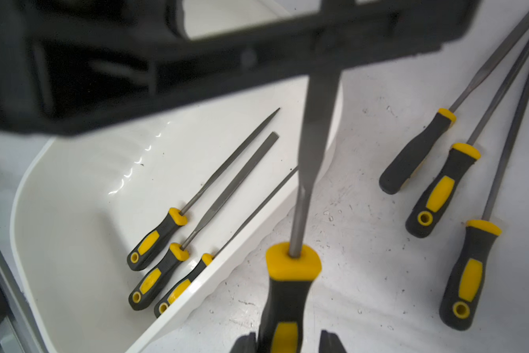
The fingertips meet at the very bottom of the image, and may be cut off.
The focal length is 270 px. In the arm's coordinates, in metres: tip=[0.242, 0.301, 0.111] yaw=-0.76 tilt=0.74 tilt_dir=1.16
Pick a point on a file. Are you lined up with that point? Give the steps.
File: at (287, 289)
Where the gripper would land if it went straight down: (291, 348)
Gap right in the picture ≈ 0.005 m
Gap up in the picture ≈ 0.021 m
Picture right, in the arm's axes = (cos(yaw), sin(yaw)) = (cos(-0.76), sin(-0.76)) = (0.725, -0.689)
Picture up, in the arm's axes = (-sin(yaw), cos(yaw)) = (0.689, 0.725)
Move = gap right * picture right + gap up * picture up = 0.005 * (0.725, -0.689) + 0.021 * (0.689, 0.725) = (0.018, 0.012) m
Goal = tip + move = (0.242, 0.301) + (0.018, 0.012) = (0.260, 0.313) m
Distance to move = sqrt(0.018^2 + 0.012^2) = 0.022 m
Lined up (within 0.02 m)? 0.022 >= 0.02, so no
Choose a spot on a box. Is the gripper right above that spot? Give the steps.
Box: at (73, 227)
Where the gripper would land if it went straight down: (291, 348)
Gap right in the picture ≈ -0.225 m
Gap up in the picture ≈ 0.055 m
Picture right, in the arm's axes = (cos(yaw), sin(yaw)) = (cos(-0.76), sin(-0.76)) = (0.725, -0.689)
Picture up, in the arm's axes = (-sin(yaw), cos(yaw)) = (0.689, 0.725)
Move = gap right * picture right + gap up * picture up = -0.225 * (0.725, -0.689) + 0.055 * (0.689, 0.725) = (-0.125, 0.195) m
Goal = tip + move = (0.242, 0.301) + (-0.125, 0.195) = (0.117, 0.496) m
Distance to move = sqrt((-0.125)^2 + 0.195^2) = 0.232 m
Lined up (within 0.02 m)? 0.232 >= 0.02, so no
